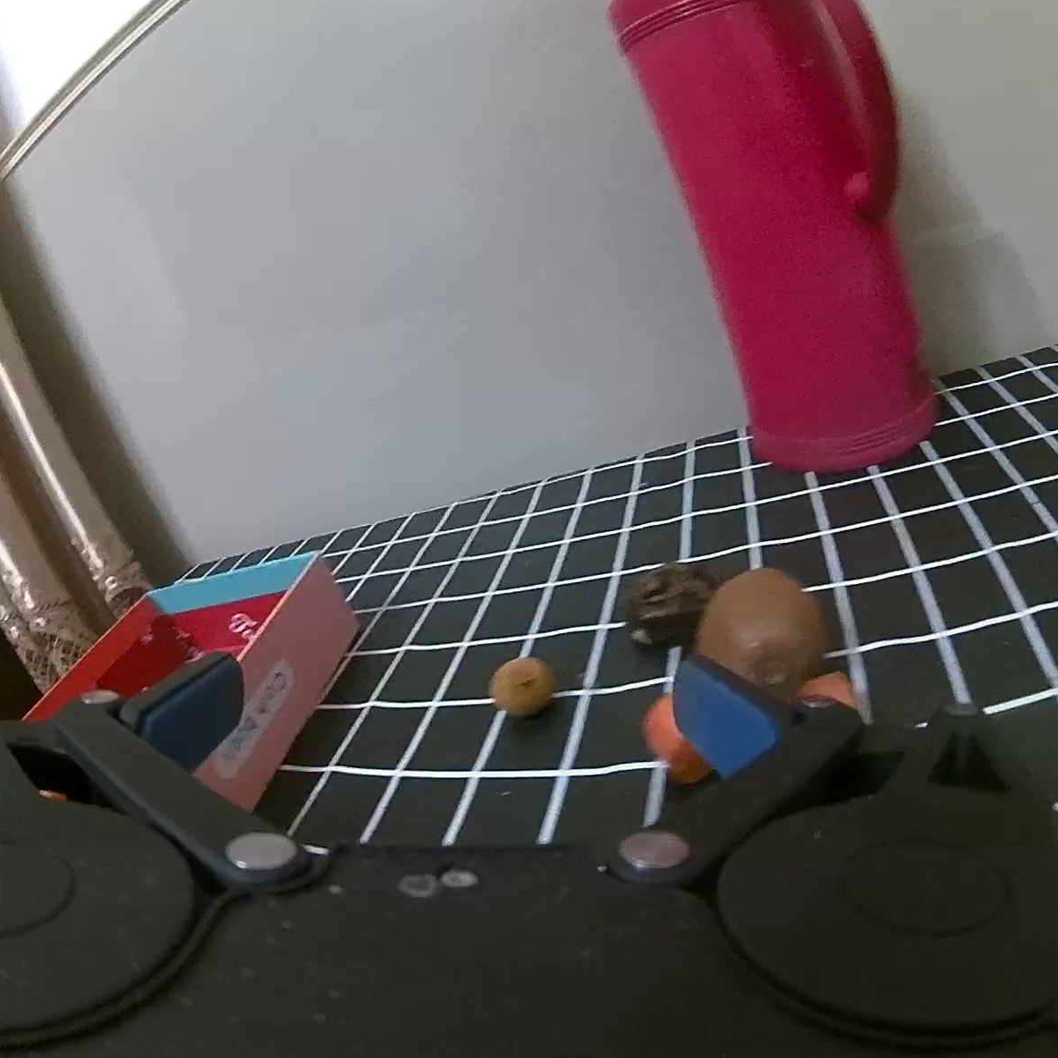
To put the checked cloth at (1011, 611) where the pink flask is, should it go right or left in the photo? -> left
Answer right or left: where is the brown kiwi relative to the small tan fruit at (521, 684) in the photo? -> right
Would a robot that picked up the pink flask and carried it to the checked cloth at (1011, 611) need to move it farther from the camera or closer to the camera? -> closer
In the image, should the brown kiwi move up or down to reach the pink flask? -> up
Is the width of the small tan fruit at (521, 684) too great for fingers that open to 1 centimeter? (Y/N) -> Y
